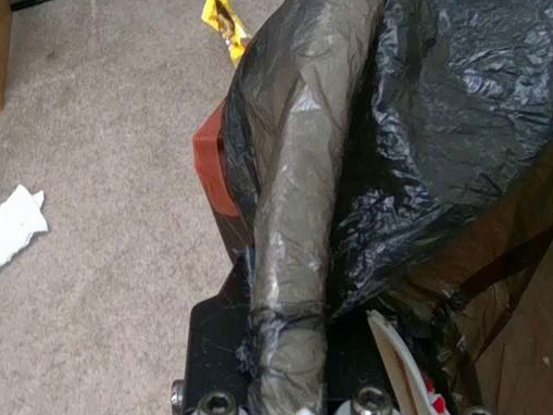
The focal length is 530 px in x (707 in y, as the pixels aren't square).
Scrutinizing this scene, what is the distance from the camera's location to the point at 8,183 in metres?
0.85

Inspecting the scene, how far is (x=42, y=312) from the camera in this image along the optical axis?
69.7 centimetres

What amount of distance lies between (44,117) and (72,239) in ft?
0.87

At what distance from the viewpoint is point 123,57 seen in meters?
1.04

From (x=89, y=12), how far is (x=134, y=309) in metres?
0.65

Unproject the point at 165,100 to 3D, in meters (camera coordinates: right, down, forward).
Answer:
(-0.200, -0.144, 0.947)

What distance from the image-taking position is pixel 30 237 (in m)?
0.78

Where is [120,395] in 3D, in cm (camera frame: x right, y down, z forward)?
(-19.0, 17.2, 62.2)

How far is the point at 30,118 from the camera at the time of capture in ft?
3.10

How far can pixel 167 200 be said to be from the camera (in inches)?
31.72

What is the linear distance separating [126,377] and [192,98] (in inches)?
17.12

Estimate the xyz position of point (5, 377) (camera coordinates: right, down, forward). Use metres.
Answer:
(-0.348, 0.164, 0.642)

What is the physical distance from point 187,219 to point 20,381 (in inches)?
11.17

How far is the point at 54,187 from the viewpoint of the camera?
2.749 ft

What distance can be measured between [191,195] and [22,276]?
264 millimetres

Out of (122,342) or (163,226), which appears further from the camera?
(163,226)

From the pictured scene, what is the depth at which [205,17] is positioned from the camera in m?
1.06

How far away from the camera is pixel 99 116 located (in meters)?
0.94

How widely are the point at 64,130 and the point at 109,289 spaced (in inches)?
12.34
